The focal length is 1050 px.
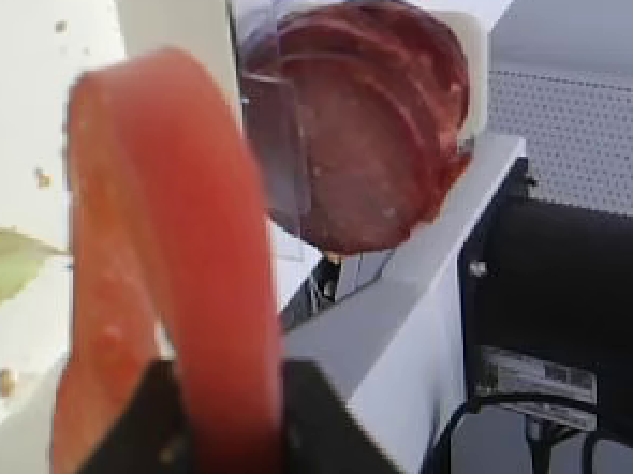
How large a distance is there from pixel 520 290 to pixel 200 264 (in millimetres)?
358

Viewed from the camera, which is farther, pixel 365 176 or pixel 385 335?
pixel 385 335

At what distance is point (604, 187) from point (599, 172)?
0.026 meters

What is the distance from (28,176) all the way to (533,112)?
1.714m

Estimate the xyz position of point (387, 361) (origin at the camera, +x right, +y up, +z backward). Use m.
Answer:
(0.028, -0.050, -0.429)

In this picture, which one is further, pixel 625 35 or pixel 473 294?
pixel 625 35

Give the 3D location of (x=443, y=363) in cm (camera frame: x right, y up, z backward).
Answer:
(5.3, -5.3, -45.4)

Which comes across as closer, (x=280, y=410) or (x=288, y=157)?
(x=280, y=410)

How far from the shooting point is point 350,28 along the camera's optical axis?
0.826 feet

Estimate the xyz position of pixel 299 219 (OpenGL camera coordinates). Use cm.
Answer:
(-0.5, 0.4, -27.4)

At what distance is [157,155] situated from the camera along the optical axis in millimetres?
99

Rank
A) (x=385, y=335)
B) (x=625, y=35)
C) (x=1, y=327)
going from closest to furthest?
(x=1, y=327) → (x=385, y=335) → (x=625, y=35)

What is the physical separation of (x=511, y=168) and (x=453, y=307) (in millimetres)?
73

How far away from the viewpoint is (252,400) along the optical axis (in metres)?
0.100

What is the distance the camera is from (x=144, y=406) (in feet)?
0.337

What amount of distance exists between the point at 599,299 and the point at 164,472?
36.5 centimetres

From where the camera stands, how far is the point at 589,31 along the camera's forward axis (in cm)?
180.0

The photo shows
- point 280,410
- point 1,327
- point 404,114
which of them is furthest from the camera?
point 404,114

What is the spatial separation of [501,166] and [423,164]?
225 mm

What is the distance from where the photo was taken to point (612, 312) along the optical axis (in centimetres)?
43.2

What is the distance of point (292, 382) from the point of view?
110 mm

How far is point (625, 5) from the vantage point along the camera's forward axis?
1.757 metres

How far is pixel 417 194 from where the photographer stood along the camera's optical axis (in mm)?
254
